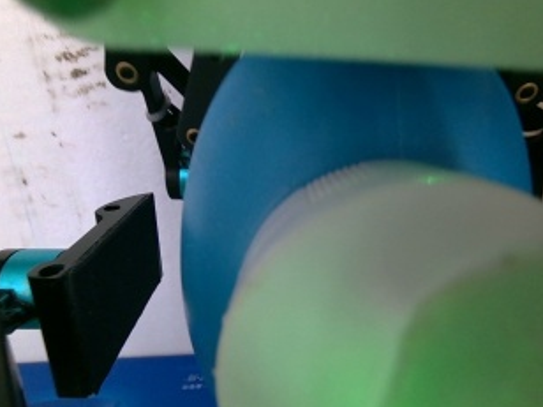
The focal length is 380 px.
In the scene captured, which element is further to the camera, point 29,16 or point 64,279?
point 29,16

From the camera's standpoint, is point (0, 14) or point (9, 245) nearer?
point (0, 14)

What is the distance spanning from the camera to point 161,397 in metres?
0.259

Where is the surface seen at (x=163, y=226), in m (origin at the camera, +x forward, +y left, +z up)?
(0.273, 0.076, -0.016)

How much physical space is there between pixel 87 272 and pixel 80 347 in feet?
0.053

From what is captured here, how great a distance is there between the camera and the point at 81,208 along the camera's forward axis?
0.892 feet

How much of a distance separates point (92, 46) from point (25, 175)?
0.329 ft

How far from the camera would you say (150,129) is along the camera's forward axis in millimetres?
255

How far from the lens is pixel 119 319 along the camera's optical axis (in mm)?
98

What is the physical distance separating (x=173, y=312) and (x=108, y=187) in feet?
0.342

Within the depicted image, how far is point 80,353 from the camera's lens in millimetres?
83

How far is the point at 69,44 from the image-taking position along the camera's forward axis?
243mm

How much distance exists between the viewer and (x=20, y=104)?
254 mm

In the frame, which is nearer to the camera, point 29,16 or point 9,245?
point 29,16

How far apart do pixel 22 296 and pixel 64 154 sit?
0.669 ft

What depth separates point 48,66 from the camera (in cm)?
24.7

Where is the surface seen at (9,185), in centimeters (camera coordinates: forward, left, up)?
(26.9, 18.1, 1.2)
